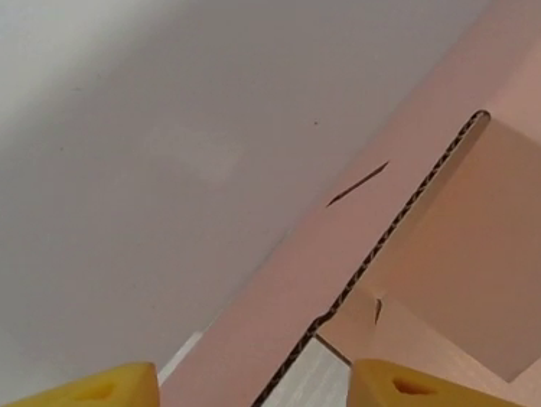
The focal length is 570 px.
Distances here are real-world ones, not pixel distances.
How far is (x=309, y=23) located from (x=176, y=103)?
0.063 m

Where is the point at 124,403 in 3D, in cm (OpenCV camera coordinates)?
(-1.9, 2.6, 7.5)

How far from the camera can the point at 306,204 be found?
0.653ft

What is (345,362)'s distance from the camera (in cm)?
19.3

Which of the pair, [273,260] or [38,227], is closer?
[38,227]

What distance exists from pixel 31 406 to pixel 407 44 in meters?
0.200

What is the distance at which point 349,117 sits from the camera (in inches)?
8.36

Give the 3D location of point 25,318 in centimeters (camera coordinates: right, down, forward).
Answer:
(-7.1, 3.3, 16.1)

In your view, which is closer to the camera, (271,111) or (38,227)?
(38,227)

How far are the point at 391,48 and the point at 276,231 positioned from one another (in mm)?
91

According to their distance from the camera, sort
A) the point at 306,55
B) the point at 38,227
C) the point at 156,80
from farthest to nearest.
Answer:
the point at 306,55
the point at 156,80
the point at 38,227

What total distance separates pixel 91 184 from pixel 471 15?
17.5 cm

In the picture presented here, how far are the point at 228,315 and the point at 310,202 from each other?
49 mm

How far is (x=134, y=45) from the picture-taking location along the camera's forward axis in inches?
7.41

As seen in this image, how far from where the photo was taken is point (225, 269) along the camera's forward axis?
18.5cm

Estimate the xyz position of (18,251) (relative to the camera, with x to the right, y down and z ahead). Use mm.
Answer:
(-74, 14, 163)

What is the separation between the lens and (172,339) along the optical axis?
17.5 centimetres

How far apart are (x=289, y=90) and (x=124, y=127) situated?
0.202 ft

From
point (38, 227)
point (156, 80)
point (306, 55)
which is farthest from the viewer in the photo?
point (306, 55)

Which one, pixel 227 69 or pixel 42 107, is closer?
pixel 42 107

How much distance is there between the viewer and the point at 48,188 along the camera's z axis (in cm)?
17.0

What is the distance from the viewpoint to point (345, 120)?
211 mm

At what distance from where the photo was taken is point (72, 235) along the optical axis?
0.170m
